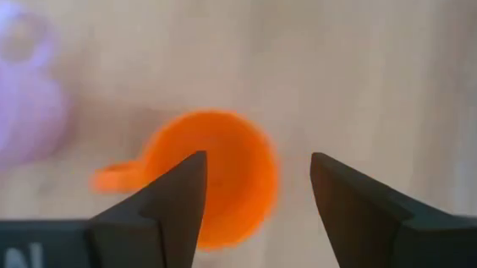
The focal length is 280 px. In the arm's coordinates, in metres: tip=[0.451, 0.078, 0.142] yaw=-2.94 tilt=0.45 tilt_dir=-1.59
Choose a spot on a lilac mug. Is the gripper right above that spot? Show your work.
Lilac mug: at (15, 101)
Going straight down, the gripper lands at: (245, 161)
Error right in the picture ≈ -0.144 m
Error up in the picture ≈ 0.036 m
Picture right, in the arm's axes = (cos(yaw), sin(yaw)) = (cos(-2.94), sin(-2.94)) = (-0.980, -0.200)
Picture up, in the arm's axes = (-sin(yaw), cos(yaw)) = (0.200, -0.980)
Move = error right × picture right + error up × picture up = -0.144 × (-0.980, -0.200) + 0.036 × (0.200, -0.980) = (0.148, -0.006) m
Goal = tip + move = (0.451, 0.078) + (0.148, -0.006) = (0.599, 0.072) m
Length of the move = √(0.148² + (-0.006)²) = 0.148 m
Lined up (within 0.02 m)? 0.148 ≥ 0.02, so no
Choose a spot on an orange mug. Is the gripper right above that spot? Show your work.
Orange mug: at (215, 132)
Going straight down, the gripper lands at: (245, 161)
Error right in the picture ≈ -0.018 m
Error up in the picture ≈ 0.017 m
Picture right, in the arm's axes = (cos(yaw), sin(yaw)) = (cos(-2.94), sin(-2.94)) = (-0.980, -0.200)
Picture up, in the arm's axes = (-sin(yaw), cos(yaw)) = (0.200, -0.980)
Move = error right × picture right + error up × picture up = -0.018 × (-0.980, -0.200) + 0.017 × (0.200, -0.980) = (0.021, -0.013) m
Goal = tip + move = (0.451, 0.078) + (0.021, -0.013) = (0.472, 0.065) m
Length of the move = √(0.021² + (-0.013)²) = 0.025 m
Lined up (within 0.02 m)? 0.025 ≥ 0.02, so no
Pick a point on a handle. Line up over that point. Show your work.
Handle: at (4, 12)
Going straight down, the gripper lands at: (245, 161)
Error right in the picture ≈ -0.189 m
Error up in the picture ≈ 0.118 m
Picture right, in the arm's axes = (cos(yaw), sin(yaw)) = (cos(-2.94), sin(-2.94)) = (-0.980, -0.200)
Picture up, in the arm's axes = (-sin(yaw), cos(yaw)) = (0.200, -0.980)
Move = error right × picture right + error up × picture up = -0.189 × (-0.980, -0.200) + 0.118 × (0.200, -0.980) = (0.209, -0.078) m
Goal = tip + move = (0.451, 0.078) + (0.209, -0.078) = (0.660, 0.000) m
Length of the move = √(0.209² + (-0.078)²) = 0.223 m
Lined up to begin with (within 0.02 m)? 0.223 ≥ 0.02, so no
